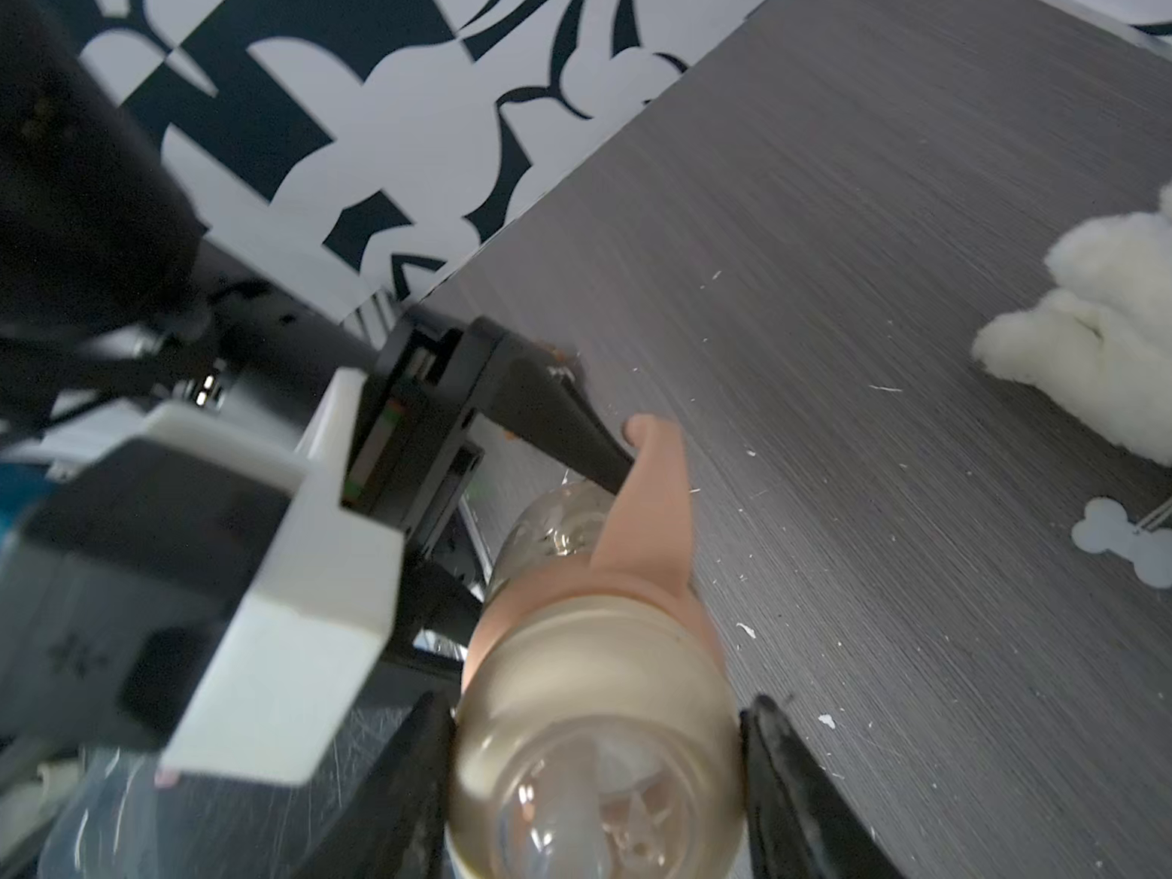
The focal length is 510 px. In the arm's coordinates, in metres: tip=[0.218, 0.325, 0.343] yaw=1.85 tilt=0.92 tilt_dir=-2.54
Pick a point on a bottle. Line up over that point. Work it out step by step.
Bottle: at (597, 726)
Going straight down, the gripper lands at: (616, 720)
Offset right in the image ≈ 0.001 m
Offset up in the image ≈ 0.000 m
Image right, in the arm's axes = (cos(yaw), sin(yaw)) = (cos(1.85), sin(1.85)) = (-0.276, 0.961)
Image up, in the arm's axes = (-sin(yaw), cos(yaw)) = (-0.961, -0.276)
Move = offset right × image right + offset up × image up = 0.001 × (-0.276, 0.961) + 0.000 × (-0.961, -0.276) = (0.000, 0.001) m
Goal = tip + move = (0.218, 0.325) + (0.000, 0.001) = (0.218, 0.326) m
Length of the move = √(0.000² + 0.001²) = 0.001 m
Lined up before the move (within 0.02 m)? 0.001 < 0.02, so yes
